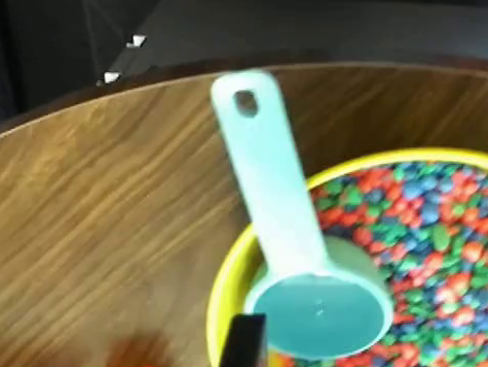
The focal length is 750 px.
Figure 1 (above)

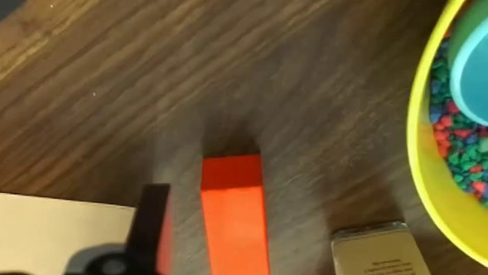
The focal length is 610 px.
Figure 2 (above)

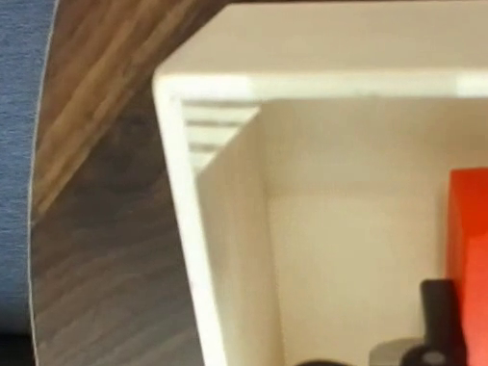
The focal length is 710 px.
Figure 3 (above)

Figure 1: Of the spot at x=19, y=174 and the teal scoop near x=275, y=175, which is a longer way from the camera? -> The more distant is the spot at x=19, y=174.
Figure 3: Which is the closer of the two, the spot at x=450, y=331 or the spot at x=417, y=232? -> Pretty sure it's the spot at x=450, y=331.
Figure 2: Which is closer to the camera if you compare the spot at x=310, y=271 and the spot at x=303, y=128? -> The spot at x=303, y=128, by the look of it.
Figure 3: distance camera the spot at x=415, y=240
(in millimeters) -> Around 195 millimeters.
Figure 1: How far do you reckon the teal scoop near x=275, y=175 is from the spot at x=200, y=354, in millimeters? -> roughly 167 millimeters
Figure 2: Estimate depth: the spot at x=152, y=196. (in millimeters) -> I'd estimate 144 millimeters.
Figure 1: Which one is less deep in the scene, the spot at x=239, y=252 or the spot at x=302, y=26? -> Closer: the spot at x=239, y=252
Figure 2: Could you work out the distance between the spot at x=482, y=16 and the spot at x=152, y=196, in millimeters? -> Around 132 millimeters.
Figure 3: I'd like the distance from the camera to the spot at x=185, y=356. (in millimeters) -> The depth is 229 millimeters.
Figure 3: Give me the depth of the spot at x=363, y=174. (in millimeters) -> The depth is 189 millimeters.
